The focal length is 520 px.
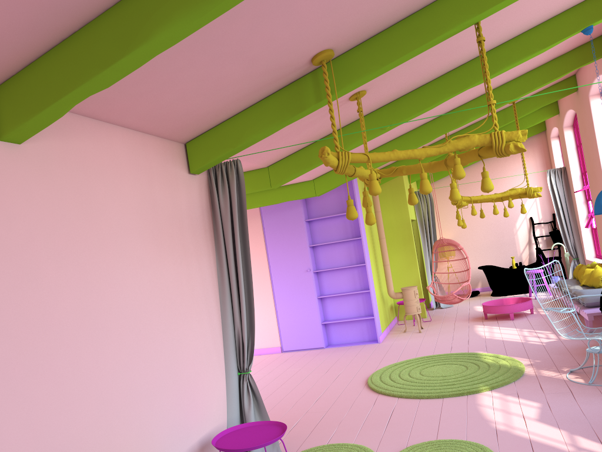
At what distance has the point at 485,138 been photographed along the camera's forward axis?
403cm

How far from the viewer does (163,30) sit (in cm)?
252

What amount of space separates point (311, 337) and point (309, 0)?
7.03 meters

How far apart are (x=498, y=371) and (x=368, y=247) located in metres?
3.81

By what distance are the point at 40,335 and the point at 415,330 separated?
7.88m

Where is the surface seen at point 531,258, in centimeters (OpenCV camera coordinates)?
(590, 68, 1334)

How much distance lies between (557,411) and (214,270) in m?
3.40

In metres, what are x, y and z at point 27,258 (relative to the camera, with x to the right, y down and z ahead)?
(-1.52, 0.15, 2.89)

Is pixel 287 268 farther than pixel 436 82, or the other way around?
pixel 287 268

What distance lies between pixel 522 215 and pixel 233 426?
11.2 meters

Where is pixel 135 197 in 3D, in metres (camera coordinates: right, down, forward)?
(-1.25, -0.26, 3.93)

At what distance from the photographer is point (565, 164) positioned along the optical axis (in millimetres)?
11362

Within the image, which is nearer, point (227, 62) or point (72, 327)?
point (72, 327)

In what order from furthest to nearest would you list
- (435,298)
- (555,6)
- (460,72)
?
(435,298) → (460,72) → (555,6)

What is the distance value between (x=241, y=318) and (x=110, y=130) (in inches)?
81.6

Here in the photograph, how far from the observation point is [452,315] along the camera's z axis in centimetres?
1084

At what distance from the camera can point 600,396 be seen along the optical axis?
16.3 feet

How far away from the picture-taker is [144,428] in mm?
3598

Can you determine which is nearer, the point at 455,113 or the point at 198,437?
the point at 198,437

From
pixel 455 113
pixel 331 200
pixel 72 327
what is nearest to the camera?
pixel 72 327

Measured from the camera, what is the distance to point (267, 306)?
383 inches

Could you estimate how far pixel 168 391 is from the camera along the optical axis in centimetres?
393

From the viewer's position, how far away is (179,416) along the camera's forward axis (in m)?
4.01
